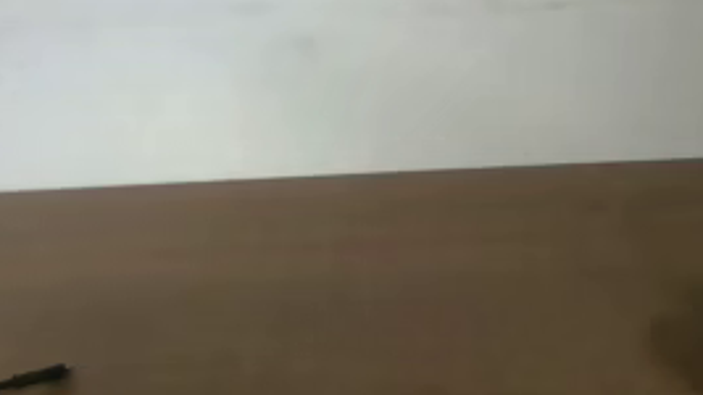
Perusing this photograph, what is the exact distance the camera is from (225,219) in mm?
581

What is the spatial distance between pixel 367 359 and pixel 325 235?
0.141m

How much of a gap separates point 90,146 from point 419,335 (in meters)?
0.326

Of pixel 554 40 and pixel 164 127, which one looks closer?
pixel 554 40

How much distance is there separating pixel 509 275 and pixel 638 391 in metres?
0.120

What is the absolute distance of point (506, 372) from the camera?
39.8 cm

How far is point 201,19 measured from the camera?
596mm

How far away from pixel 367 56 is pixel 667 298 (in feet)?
0.867

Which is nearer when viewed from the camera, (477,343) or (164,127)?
(477,343)

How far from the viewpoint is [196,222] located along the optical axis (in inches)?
23.04

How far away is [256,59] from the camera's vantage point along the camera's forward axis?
0.604 m

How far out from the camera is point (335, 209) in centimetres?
58.2

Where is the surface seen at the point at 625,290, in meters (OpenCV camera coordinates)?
(0.148, 0.051, 0.452)

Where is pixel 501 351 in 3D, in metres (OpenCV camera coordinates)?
(0.074, 0.076, 0.412)

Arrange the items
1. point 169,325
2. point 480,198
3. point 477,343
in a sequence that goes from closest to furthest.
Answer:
1. point 477,343
2. point 169,325
3. point 480,198

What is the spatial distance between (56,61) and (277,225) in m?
0.200

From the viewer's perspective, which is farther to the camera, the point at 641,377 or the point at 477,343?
the point at 477,343

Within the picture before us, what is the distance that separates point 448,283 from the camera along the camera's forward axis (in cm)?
47.9

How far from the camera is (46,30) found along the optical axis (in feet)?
1.996

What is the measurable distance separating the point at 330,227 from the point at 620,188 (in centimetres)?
19.6

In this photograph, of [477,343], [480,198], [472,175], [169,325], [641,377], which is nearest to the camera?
[641,377]

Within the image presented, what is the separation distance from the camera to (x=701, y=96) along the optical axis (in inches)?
23.05

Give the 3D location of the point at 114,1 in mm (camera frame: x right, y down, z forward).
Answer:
(-158, -131, 596)
